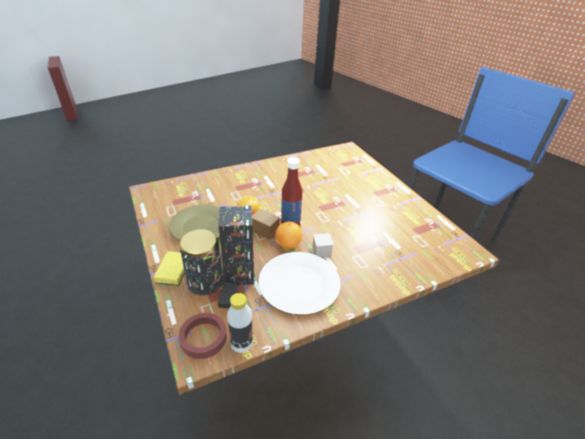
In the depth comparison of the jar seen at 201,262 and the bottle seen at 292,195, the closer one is the jar.
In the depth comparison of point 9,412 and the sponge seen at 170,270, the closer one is the sponge seen at 170,270.
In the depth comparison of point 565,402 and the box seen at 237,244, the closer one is the box seen at 237,244.
